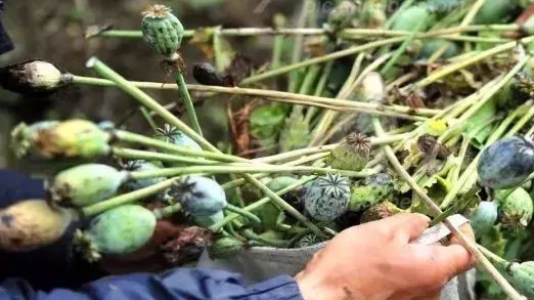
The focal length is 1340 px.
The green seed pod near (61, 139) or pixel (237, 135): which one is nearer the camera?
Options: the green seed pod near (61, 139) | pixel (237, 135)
the green seed pod near (61, 139)
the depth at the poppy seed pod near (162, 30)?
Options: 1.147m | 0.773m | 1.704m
0.773m
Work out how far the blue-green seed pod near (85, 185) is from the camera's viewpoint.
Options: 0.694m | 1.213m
0.694m
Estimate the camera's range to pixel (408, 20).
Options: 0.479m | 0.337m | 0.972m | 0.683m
0.972m
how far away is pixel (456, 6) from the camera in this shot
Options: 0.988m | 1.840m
0.988m
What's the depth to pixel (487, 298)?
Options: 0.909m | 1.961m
0.909m
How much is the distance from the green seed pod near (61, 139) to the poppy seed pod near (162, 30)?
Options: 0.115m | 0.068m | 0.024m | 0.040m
0.115m
